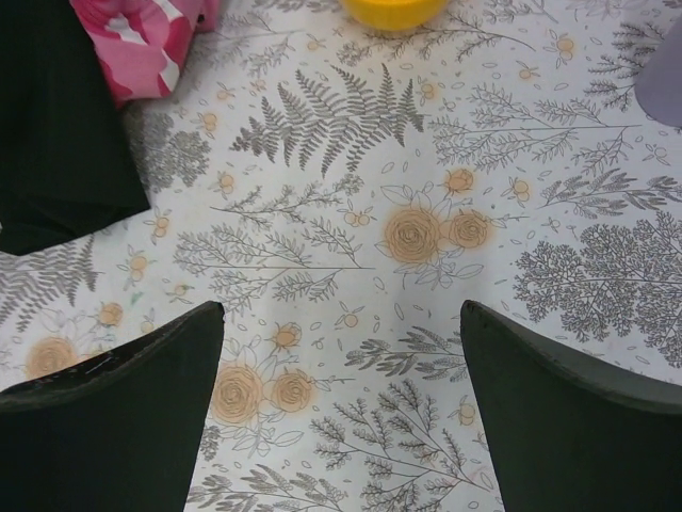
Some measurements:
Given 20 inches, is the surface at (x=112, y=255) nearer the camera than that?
yes
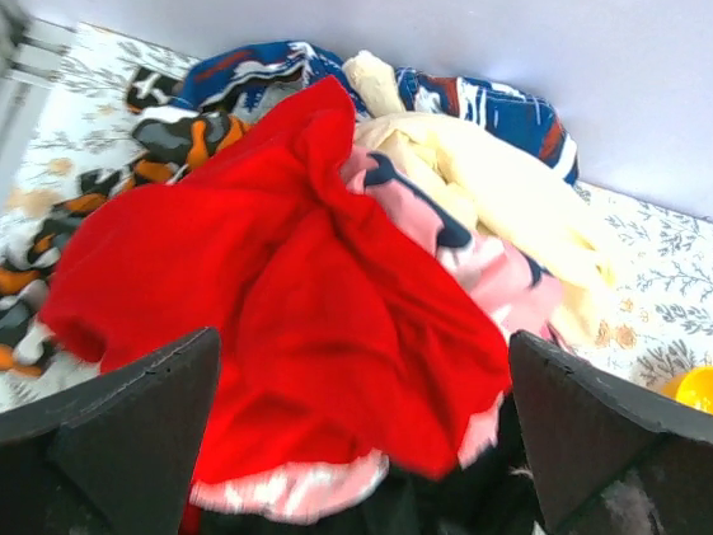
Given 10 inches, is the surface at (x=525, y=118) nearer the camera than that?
no
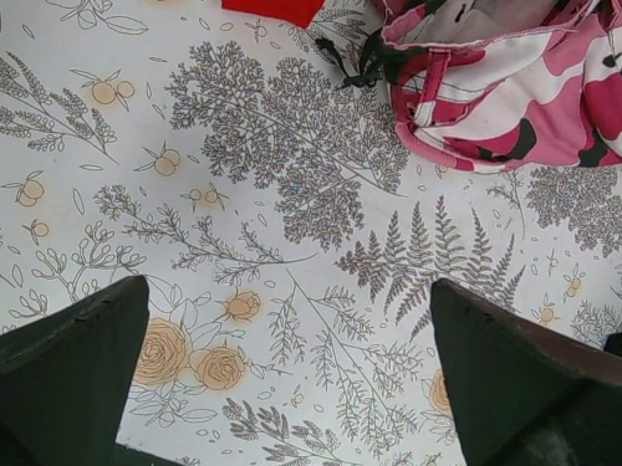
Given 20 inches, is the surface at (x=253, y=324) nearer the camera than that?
yes
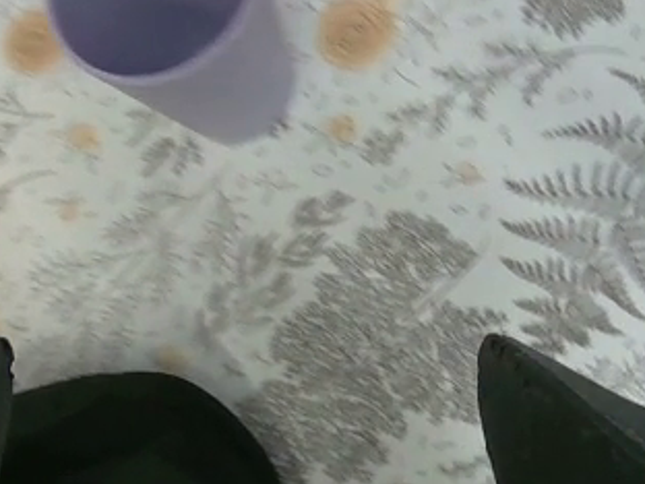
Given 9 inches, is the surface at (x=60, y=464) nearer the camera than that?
no
